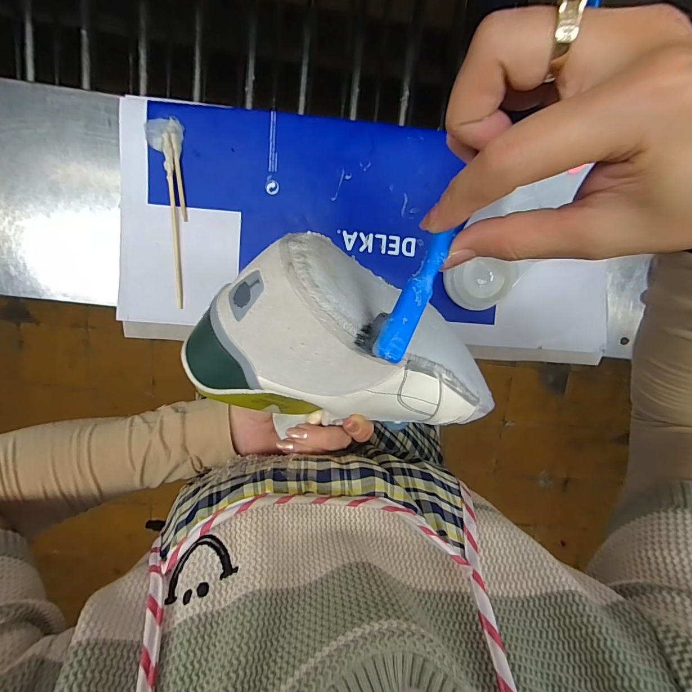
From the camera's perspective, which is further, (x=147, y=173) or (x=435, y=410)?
(x=147, y=173)

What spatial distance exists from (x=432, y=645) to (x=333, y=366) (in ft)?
0.410

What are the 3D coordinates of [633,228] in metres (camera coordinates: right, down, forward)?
(0.100, -0.041, 0.126)

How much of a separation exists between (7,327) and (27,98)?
1.079 m

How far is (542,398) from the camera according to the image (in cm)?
133.2

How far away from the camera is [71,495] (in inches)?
10.44

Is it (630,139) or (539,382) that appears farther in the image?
(539,382)

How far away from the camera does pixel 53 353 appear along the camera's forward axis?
122.9 cm

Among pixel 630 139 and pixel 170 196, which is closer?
pixel 630 139

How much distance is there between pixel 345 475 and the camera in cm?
23.3

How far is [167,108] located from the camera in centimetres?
40.4

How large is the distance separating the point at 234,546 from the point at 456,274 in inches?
13.96

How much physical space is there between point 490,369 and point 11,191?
1.257m

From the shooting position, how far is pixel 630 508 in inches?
9.47

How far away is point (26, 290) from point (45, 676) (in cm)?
43.4

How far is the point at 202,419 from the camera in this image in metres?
0.285

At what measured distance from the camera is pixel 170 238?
420 millimetres

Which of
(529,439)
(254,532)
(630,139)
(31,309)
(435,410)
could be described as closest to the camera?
(630,139)

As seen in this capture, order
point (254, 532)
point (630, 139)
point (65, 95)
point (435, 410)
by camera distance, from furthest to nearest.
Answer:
point (65, 95) → point (435, 410) → point (254, 532) → point (630, 139)

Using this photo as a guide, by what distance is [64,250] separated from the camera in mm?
427

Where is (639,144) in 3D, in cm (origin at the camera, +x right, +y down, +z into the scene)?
(8.7, -6.0, 10.7)

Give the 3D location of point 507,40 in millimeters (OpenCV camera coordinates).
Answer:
(50, -95, 112)

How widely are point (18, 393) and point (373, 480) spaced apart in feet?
4.999
